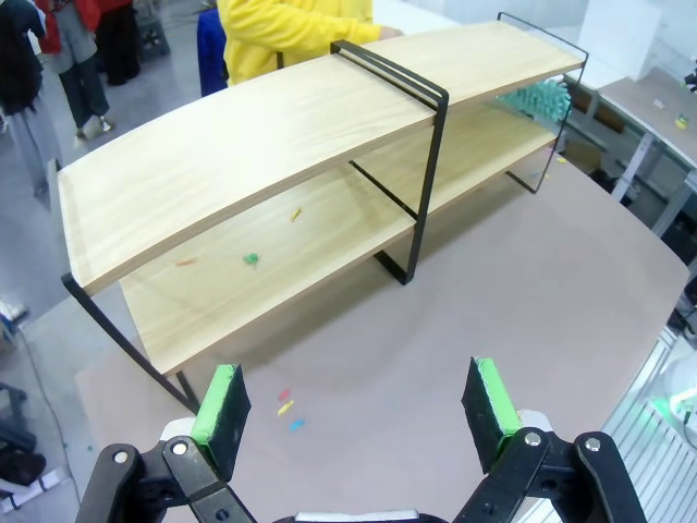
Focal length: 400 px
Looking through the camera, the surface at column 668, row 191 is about 218.6 cm away.
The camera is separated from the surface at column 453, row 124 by 69.9 cm.
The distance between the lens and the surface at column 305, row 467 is 50.3 cm.
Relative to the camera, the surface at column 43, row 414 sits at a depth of 127.0 cm.
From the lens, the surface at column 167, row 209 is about 32.4 cm away.
